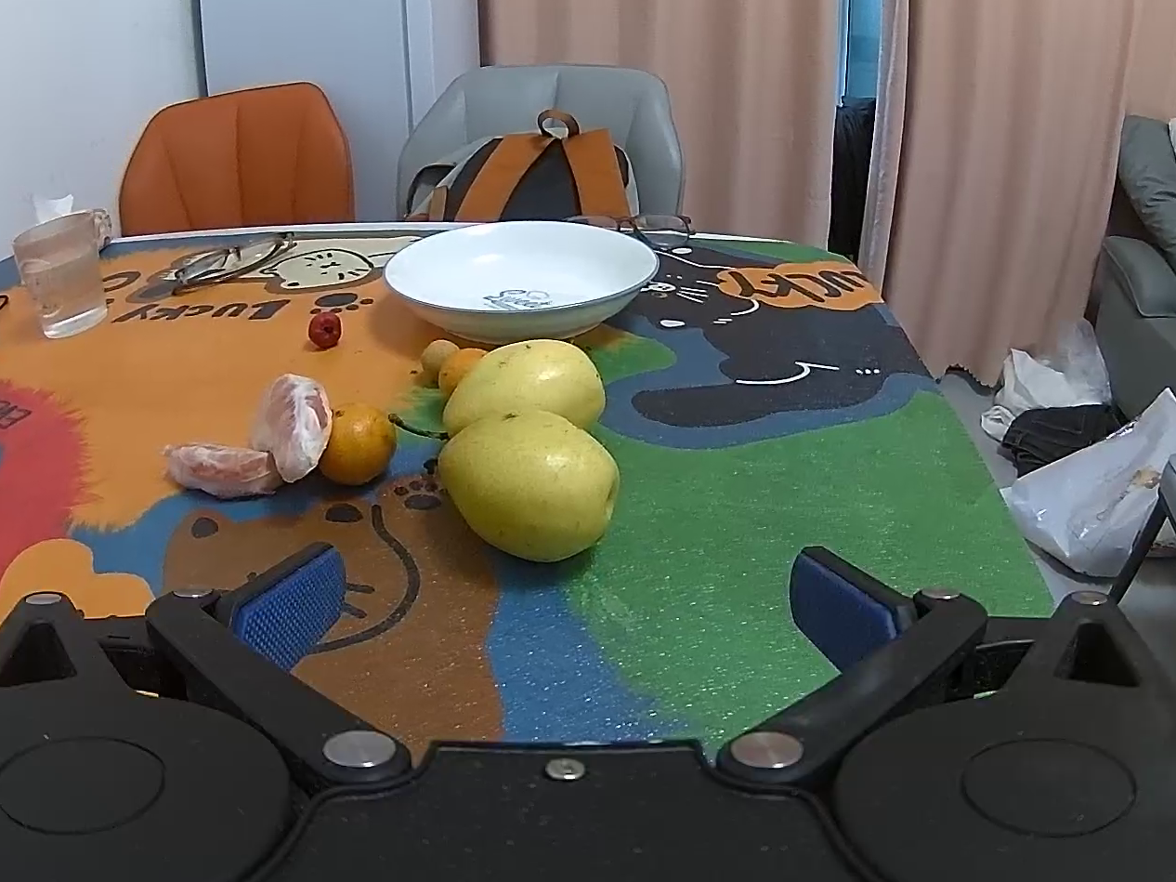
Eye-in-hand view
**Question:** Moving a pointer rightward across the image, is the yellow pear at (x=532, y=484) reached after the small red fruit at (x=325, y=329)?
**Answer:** yes

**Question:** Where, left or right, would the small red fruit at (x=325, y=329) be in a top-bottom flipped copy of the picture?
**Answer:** left

